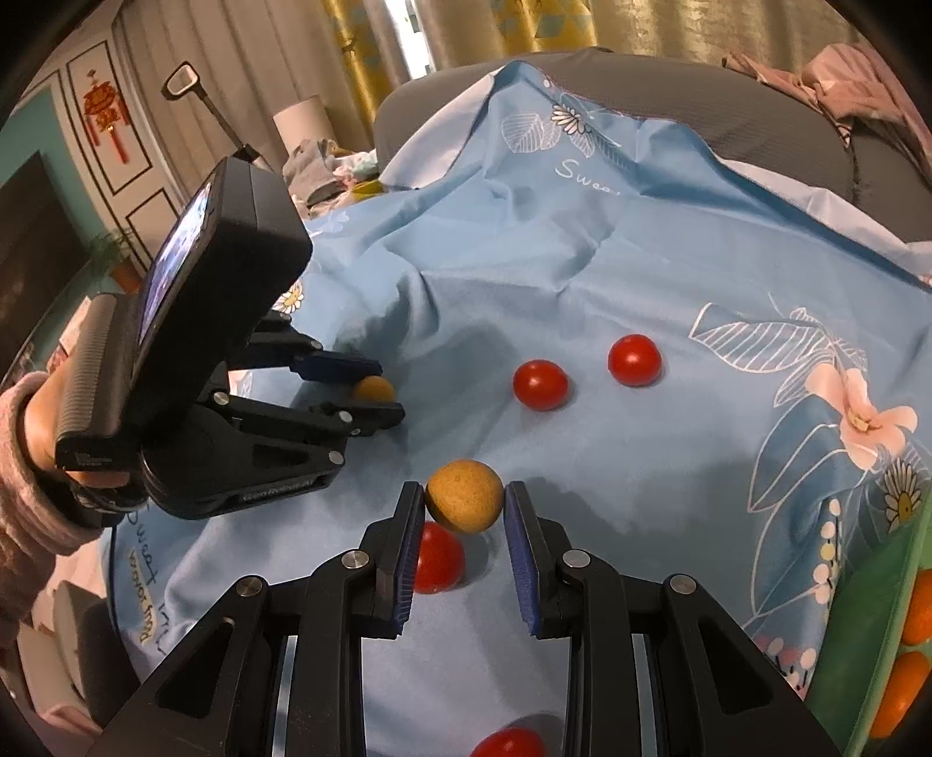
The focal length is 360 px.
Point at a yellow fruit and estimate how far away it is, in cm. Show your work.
Pixel: (464, 492)
Edge pixels: (426, 496), (503, 496)
Apparent size = 503 - 426 = 77 px
True size ≈ 2.5 cm
Depth = focal length × true size / apparent size = 360 × 2.5 / 77 = 11.7 cm
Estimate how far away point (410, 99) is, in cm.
43.8
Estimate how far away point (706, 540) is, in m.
0.124
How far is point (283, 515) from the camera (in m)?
0.177
